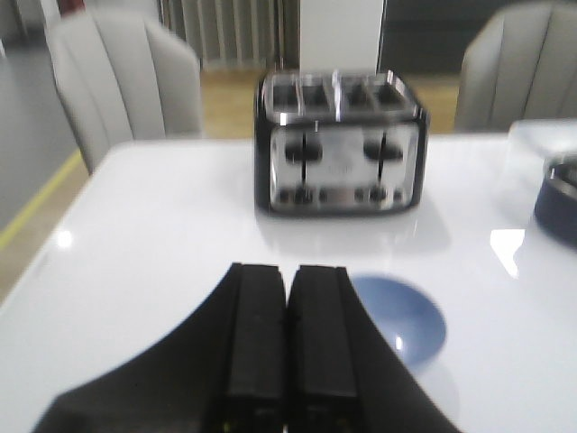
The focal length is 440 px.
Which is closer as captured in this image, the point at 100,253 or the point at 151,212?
the point at 100,253

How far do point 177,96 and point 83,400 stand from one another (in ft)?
5.24

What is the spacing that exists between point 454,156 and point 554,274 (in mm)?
343

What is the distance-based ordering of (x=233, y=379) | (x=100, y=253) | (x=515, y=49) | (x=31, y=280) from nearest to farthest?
(x=233, y=379), (x=31, y=280), (x=100, y=253), (x=515, y=49)

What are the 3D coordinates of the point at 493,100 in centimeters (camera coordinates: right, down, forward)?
(76.9, -36.0, 167.6)

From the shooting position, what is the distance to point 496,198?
29.65 inches

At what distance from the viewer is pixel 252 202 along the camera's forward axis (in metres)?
0.75

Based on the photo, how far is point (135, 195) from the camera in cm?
77.5

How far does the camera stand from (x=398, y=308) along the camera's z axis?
51.2 cm

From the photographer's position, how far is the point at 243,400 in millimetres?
71

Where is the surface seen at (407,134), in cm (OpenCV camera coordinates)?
(16.7, -8.7, 63.0)

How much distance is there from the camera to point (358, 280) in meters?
0.51

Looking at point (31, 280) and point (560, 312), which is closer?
point (560, 312)

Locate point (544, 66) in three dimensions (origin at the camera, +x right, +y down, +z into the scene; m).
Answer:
(0.911, -0.465, 1.594)

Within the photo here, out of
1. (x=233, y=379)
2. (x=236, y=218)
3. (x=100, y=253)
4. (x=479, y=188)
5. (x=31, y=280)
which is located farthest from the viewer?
(x=479, y=188)

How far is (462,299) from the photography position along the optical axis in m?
0.56

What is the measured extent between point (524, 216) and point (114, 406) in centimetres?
75.6

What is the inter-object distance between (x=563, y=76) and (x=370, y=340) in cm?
180.2

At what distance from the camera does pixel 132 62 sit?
1.49 m

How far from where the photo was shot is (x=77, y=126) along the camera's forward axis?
1329 mm

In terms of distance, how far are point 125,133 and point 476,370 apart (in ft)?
4.41

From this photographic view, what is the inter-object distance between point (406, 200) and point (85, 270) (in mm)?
476

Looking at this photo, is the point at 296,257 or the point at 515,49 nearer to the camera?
the point at 296,257
